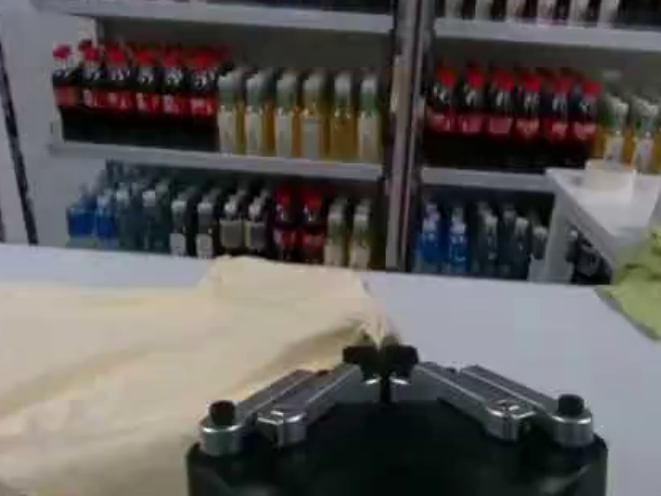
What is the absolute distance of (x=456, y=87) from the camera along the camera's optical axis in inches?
51.59

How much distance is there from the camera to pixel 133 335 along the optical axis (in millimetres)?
525

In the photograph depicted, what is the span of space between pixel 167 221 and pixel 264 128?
1.281 ft

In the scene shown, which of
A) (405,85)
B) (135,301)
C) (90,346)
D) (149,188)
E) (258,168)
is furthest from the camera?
(149,188)

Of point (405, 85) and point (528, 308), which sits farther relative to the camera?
point (405, 85)

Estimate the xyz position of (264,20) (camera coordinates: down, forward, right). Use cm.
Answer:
(-54.6, 127.7, -15.6)

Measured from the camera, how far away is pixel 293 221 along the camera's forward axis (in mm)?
1448

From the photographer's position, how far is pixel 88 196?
5.076 ft

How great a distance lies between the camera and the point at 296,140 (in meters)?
1.378

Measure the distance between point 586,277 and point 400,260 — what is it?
513mm

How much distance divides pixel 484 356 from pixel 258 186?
1204 millimetres

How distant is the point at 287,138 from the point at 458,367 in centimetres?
99.5

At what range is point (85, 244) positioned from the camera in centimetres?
155.0

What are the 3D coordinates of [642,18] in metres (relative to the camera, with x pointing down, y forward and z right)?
(-0.555, 1.219, 0.755)

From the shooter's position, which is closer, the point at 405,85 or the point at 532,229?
the point at 405,85

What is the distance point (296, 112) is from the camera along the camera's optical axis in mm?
1356

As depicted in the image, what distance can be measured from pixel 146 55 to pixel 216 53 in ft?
0.598

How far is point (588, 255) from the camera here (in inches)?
54.33

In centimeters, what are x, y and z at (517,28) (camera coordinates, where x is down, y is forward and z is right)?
(-52.2, 122.2, 44.5)

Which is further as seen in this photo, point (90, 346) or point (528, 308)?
point (528, 308)

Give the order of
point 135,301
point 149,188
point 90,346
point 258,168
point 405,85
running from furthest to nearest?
1. point 149,188
2. point 258,168
3. point 405,85
4. point 135,301
5. point 90,346

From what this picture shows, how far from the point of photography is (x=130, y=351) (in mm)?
500

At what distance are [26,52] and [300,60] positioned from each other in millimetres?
1061
